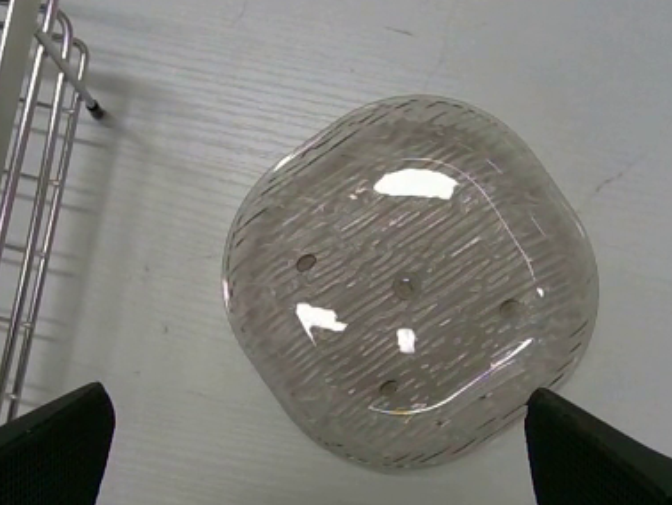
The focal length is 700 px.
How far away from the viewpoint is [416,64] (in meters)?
0.317

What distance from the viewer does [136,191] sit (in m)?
0.316

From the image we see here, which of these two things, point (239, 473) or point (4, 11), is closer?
point (239, 473)

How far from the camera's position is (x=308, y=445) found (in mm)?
303

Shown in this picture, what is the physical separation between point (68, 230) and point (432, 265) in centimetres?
16.4

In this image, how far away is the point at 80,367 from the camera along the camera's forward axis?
0.310 metres

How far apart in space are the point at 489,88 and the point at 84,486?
0.811 ft

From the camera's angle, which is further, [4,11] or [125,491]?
[4,11]

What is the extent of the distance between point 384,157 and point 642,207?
0.116 m

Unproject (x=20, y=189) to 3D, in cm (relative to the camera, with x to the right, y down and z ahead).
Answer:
(-14.2, -2.8, 31.8)

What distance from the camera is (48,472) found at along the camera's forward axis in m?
0.115

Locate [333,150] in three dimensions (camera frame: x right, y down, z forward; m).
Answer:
(-0.001, -0.044, 0.311)

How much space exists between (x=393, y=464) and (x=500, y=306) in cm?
8.4

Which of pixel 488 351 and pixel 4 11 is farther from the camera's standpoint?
pixel 4 11

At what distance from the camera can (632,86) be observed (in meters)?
0.312

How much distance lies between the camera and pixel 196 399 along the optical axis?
30.7 centimetres

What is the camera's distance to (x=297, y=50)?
320mm

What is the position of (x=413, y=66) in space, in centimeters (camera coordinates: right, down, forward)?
(3.4, -8.1, 31.7)

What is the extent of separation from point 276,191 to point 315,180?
1.8 centimetres

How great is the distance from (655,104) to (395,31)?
0.390 feet

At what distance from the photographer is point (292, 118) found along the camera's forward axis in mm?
317
